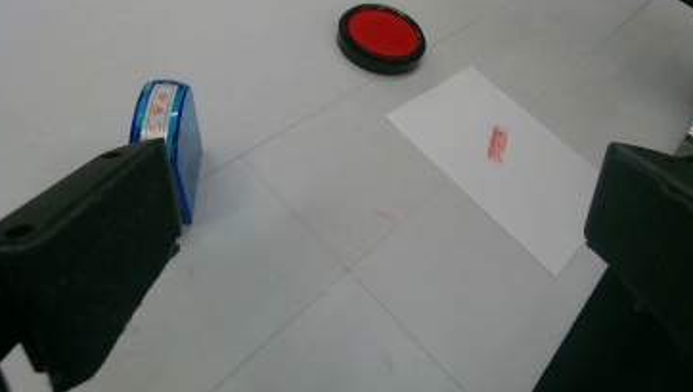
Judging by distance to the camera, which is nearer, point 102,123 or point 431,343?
point 431,343

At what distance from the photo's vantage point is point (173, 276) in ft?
0.65

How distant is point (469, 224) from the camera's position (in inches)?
9.95

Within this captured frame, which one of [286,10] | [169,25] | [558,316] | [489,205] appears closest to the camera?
[558,316]

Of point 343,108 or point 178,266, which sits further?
point 343,108

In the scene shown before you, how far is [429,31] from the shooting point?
1.146 ft

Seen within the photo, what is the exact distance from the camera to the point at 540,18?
1.316ft

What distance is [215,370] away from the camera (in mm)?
182

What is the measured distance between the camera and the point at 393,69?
0.30 metres

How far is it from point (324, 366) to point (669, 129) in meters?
0.36

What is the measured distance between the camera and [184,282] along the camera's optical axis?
0.20m

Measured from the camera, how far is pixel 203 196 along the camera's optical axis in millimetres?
225

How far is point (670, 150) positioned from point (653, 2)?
0.813 feet

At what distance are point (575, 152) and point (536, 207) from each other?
72mm

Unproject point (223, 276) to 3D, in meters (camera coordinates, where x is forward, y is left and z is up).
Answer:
(0.204, 0.060, -0.039)

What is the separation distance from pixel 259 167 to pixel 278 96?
59 mm

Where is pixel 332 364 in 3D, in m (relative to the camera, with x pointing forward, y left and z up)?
(0.193, 0.007, -0.078)

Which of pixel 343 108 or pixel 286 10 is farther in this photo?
pixel 286 10

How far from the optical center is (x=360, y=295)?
214 millimetres

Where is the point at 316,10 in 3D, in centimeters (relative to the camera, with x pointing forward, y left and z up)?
(33.3, 2.4, 14.9)

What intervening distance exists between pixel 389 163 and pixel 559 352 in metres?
0.15

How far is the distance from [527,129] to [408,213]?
133 millimetres

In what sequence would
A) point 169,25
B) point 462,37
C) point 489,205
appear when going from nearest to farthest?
point 489,205 → point 169,25 → point 462,37
